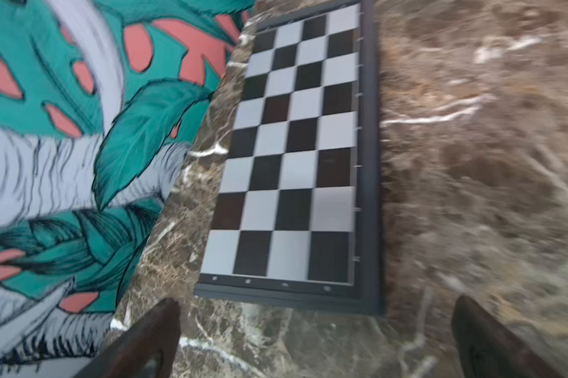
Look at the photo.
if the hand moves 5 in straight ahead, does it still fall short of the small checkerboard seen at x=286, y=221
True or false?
false

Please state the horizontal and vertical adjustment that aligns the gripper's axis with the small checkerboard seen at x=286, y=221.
left by 0.7 in, down by 1.4 in

